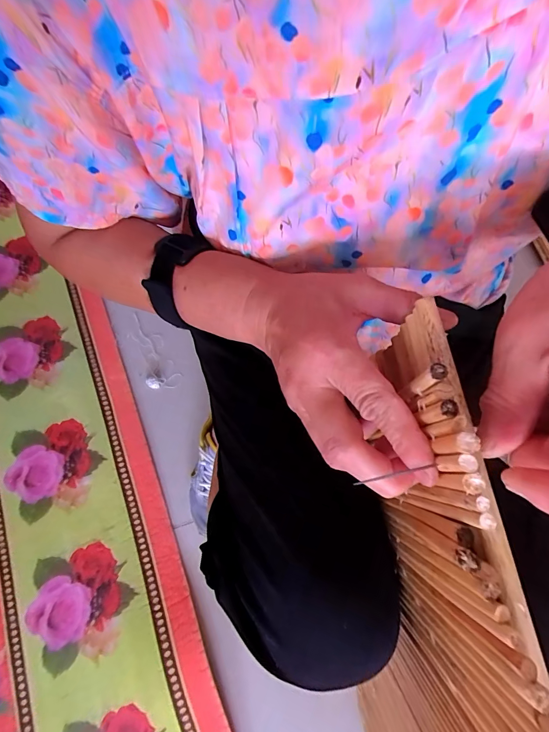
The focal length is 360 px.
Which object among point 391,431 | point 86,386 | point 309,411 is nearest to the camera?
point 391,431

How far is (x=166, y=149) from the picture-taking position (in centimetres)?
24.0

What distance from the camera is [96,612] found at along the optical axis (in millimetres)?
552

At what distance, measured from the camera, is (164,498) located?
0.62 metres

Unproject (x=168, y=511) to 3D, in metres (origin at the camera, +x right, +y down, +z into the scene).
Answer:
(-0.183, 0.251, 0.613)

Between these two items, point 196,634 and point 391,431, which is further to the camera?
point 196,634

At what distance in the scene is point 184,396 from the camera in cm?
70.0

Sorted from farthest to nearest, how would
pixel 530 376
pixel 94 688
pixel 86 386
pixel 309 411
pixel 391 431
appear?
pixel 86 386 > pixel 94 688 > pixel 309 411 > pixel 391 431 > pixel 530 376

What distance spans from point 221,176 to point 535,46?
6.23 inches

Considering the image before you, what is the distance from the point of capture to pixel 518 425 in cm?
14.3

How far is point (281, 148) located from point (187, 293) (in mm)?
114

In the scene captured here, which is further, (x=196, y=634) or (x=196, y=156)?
(x=196, y=634)

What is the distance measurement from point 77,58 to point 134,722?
748 millimetres

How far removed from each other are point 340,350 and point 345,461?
54mm

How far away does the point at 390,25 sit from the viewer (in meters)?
0.14

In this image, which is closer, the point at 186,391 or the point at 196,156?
the point at 196,156

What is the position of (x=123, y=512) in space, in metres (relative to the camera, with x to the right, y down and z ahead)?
(-0.258, 0.251, 0.610)

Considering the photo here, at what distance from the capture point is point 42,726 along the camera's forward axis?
50.7 centimetres

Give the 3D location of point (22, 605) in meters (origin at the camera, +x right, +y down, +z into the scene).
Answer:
(-0.391, 0.372, 0.554)

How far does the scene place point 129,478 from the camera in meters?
0.63

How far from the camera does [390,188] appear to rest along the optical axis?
0.21 m

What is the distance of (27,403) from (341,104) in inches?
28.37

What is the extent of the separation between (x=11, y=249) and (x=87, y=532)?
0.65 meters
